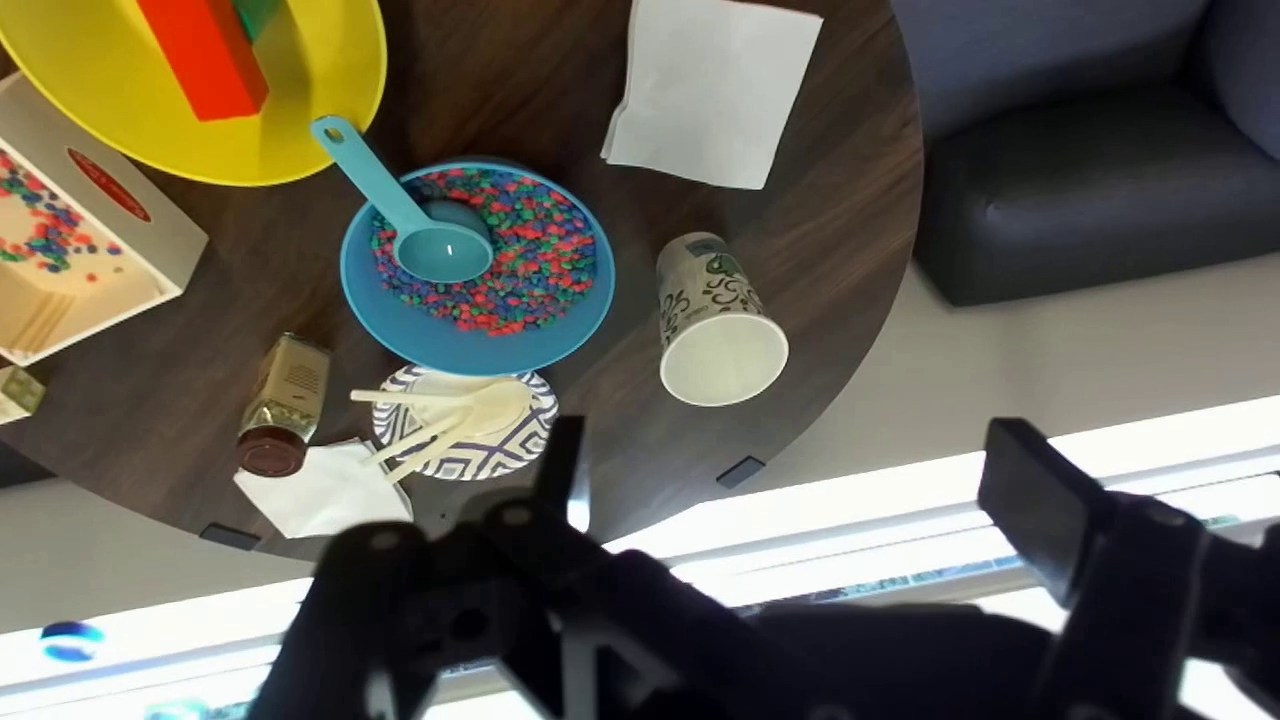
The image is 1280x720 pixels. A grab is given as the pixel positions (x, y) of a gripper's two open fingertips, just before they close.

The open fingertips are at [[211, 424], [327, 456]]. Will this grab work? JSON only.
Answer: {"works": true}

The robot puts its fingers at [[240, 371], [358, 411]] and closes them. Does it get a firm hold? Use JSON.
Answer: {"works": false, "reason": "misses"}

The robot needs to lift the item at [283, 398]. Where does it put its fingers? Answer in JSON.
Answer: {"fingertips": [[228, 416], [328, 433]]}

